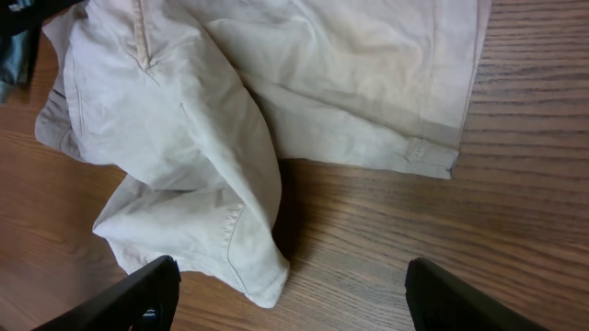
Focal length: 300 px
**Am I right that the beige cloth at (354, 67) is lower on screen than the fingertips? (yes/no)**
No.

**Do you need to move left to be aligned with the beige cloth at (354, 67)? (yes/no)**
No.

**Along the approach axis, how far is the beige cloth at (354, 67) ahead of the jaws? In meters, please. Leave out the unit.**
0.193

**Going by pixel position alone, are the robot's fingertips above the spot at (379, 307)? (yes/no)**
Yes.

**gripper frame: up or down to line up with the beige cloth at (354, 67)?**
up

